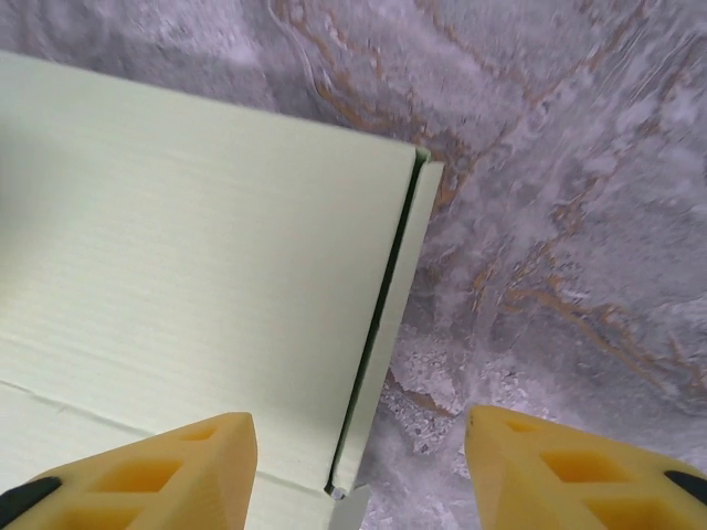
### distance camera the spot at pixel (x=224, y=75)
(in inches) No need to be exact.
Looks like 7 in.

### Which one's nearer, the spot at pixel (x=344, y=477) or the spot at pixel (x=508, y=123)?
I'd say the spot at pixel (x=344, y=477).

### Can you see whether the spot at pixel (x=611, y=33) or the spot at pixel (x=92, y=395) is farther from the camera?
The spot at pixel (x=611, y=33), I'd say.

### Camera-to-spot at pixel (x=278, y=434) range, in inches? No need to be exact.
The depth is 5 in.

